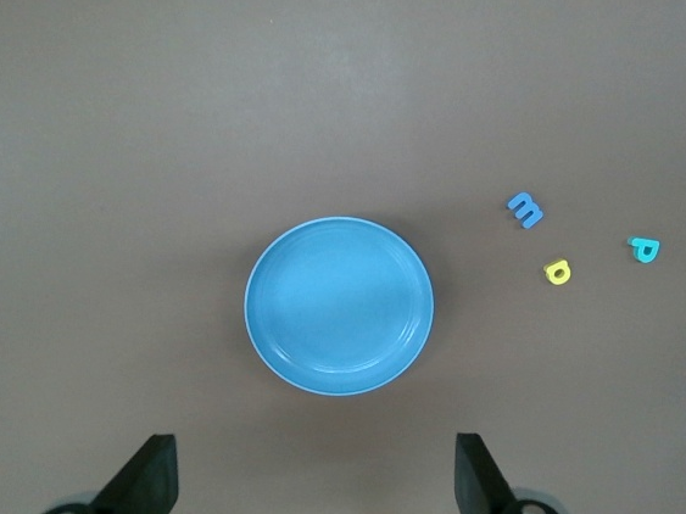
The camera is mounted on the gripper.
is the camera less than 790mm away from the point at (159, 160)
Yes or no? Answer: yes
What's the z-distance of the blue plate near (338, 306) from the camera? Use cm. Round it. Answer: Around 51cm.
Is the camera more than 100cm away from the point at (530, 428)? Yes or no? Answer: no
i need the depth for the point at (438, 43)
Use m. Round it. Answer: 0.46m, roughly.
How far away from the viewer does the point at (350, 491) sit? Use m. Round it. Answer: Approximately 0.57m.
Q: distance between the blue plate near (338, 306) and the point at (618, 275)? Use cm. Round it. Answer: Around 31cm, point to point.
